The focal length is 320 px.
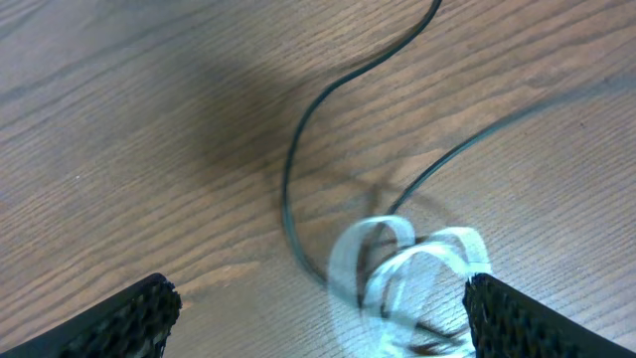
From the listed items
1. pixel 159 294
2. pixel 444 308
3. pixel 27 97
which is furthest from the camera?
pixel 27 97

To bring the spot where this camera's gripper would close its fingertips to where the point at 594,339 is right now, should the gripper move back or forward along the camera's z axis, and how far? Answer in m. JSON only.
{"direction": "back", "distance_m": 0.036}

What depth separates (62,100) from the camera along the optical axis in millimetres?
266

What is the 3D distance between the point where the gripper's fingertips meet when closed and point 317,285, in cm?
14.7

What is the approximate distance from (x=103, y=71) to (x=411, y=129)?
25.5 cm

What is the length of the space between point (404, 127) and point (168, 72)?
0.636 ft

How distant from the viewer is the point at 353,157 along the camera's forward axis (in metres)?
0.24

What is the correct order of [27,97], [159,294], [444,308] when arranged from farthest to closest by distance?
1. [27,97]
2. [444,308]
3. [159,294]

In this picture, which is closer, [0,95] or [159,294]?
[159,294]

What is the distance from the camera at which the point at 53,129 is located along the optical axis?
0.26m

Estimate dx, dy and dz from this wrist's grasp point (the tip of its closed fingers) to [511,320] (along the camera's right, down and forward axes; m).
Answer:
(0.045, -0.001, -0.021)

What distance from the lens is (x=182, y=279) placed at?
0.798 feet

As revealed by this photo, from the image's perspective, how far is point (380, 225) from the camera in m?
0.24

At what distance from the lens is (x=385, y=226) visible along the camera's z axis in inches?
9.30

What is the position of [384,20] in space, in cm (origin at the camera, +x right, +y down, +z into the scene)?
(5.0, -12.4, 25.1)

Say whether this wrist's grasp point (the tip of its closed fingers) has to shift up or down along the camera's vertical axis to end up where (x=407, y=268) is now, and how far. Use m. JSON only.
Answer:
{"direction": "down", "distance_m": 0.031}

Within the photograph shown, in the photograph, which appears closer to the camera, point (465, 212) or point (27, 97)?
point (465, 212)

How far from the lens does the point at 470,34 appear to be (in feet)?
0.80

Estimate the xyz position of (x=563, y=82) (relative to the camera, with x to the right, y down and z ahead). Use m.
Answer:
(0.181, -0.072, 0.236)

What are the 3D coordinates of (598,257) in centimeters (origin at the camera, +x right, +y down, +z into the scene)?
(19.5, 5.4, 22.3)

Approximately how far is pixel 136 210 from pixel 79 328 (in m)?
0.21

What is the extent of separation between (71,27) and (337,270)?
300 mm

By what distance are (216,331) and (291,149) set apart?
147 mm

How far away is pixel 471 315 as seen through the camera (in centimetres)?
9.3

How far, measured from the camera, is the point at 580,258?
22.4 cm

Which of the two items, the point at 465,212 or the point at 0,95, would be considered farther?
the point at 0,95

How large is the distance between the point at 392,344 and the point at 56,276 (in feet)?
0.86
